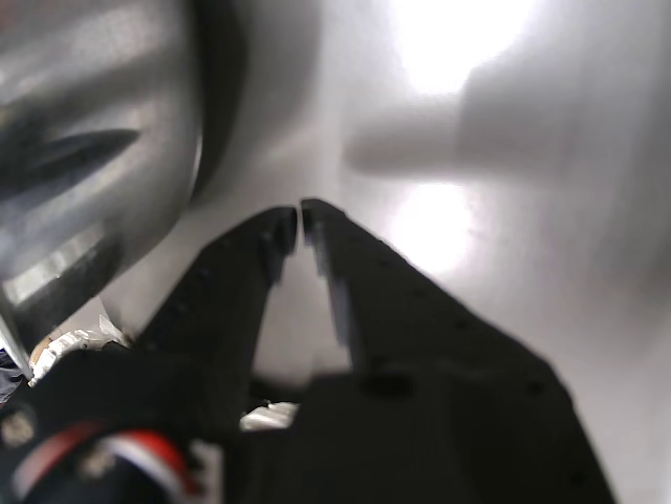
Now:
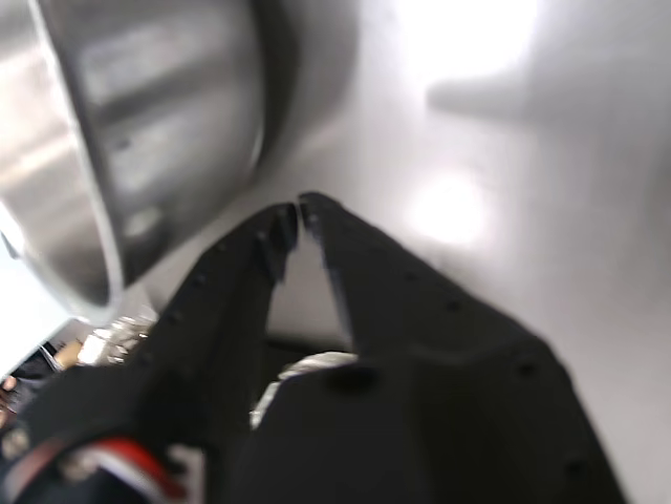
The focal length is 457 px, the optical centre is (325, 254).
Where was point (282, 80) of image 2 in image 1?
[231, 85]
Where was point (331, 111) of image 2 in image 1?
[288, 125]
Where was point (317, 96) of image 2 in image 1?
[270, 105]
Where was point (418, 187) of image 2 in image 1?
[392, 221]
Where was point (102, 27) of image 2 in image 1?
out of view
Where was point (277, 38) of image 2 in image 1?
[225, 34]
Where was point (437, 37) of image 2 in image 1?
[423, 34]
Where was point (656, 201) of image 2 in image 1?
out of view
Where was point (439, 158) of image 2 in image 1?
[419, 188]
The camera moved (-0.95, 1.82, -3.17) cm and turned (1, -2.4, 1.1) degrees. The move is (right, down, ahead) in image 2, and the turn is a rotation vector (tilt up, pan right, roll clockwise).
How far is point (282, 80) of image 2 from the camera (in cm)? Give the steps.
Same point in image 1: (231, 85)
Lens distortion: too large to triangulate
Depth by eye ≈ 18.1 cm
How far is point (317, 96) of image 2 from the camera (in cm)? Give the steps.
Same point in image 1: (270, 105)
Lens distortion: too large to triangulate
Depth by eye ≈ 17.7 cm
